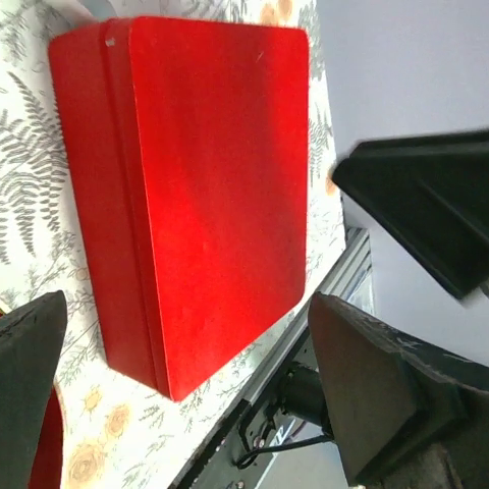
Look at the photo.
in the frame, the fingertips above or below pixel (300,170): below
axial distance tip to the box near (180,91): 16.6 cm
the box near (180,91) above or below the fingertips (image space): above
